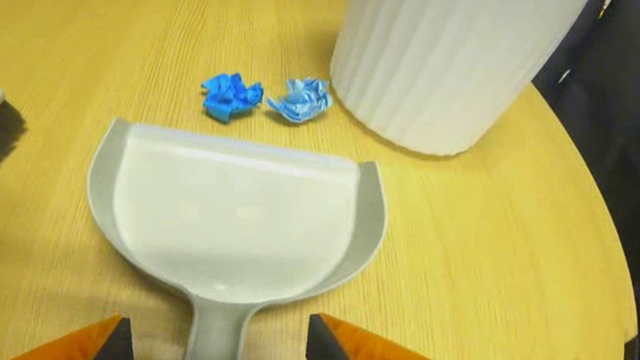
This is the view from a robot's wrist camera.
the white ribbed garbage bin at pixel (452,24) depth from viewpoint: 23.3 centimetres
camera-nearest of the spot at (35,12) and the grey-white dustpan at pixel (234,214): the grey-white dustpan at pixel (234,214)
which nearer the spot at (516,93) vs the spot at (43,223): the spot at (43,223)
the spot at (411,129) depth: 33.2 centimetres
